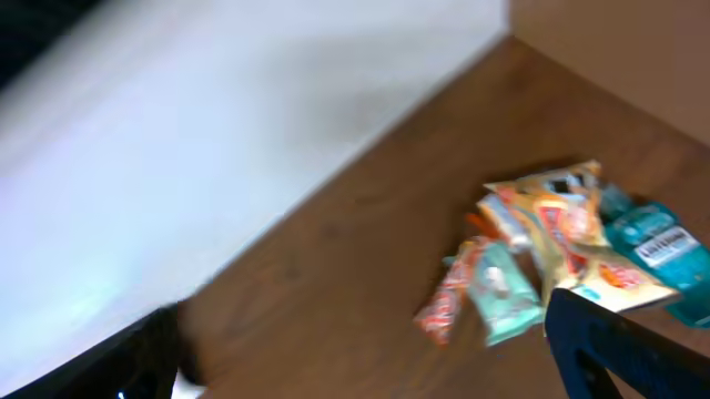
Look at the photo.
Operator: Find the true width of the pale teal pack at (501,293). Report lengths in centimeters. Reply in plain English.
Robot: A grasp on the pale teal pack at (501,293) requires a jaw opening of about 7.4 centimeters.
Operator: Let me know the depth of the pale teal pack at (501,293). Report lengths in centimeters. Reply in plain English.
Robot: Along the camera's viewing axis, the pale teal pack at (501,293) is 45.9 centimeters out.
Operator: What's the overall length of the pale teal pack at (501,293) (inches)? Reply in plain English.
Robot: The real-world length of the pale teal pack at (501,293) comes to approximately 4.5 inches.
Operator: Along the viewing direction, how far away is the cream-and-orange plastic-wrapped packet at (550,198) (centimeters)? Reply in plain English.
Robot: In this image, the depth of the cream-and-orange plastic-wrapped packet at (550,198) is roughly 45.7 centimeters.
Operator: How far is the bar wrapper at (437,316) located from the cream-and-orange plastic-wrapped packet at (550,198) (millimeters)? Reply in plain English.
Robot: The Euclidean distance from the bar wrapper at (437,316) to the cream-and-orange plastic-wrapped packet at (550,198) measures 216 millimeters.
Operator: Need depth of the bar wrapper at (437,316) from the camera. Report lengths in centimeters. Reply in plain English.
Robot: Measured from the camera, the bar wrapper at (437,316) is 50.0 centimeters away.
